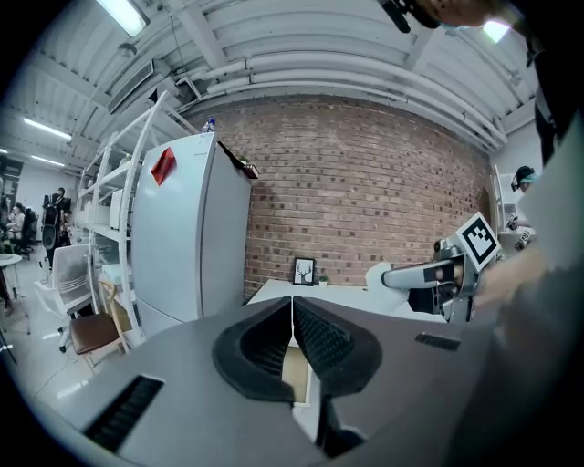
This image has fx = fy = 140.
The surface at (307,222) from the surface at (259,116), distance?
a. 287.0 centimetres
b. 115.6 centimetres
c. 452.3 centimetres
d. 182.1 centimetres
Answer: b. 115.6 centimetres
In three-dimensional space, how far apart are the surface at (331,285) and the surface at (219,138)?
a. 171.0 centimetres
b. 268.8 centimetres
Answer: a. 171.0 centimetres
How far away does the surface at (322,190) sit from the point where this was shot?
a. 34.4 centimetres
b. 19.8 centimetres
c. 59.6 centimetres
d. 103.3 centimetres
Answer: d. 103.3 centimetres
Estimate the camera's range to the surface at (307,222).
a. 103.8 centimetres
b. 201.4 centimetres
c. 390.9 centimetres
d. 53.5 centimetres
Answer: a. 103.8 centimetres
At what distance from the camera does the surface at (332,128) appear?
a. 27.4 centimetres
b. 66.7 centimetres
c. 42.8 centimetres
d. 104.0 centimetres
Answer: d. 104.0 centimetres
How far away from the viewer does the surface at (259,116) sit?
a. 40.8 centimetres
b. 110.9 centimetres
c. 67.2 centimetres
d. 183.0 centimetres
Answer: b. 110.9 centimetres
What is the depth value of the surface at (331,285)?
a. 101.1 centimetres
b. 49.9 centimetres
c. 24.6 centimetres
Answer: a. 101.1 centimetres
